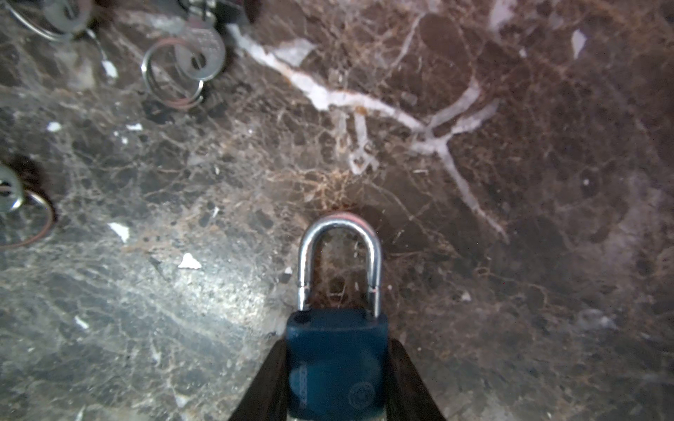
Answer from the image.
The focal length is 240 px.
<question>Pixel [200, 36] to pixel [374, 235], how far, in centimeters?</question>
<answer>8.6 cm.</answer>
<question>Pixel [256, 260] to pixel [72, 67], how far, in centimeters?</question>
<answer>9.1 cm.</answer>
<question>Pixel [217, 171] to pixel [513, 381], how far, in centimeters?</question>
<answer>14.7 cm.</answer>
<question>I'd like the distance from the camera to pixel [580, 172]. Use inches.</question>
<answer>3.6 in.</answer>
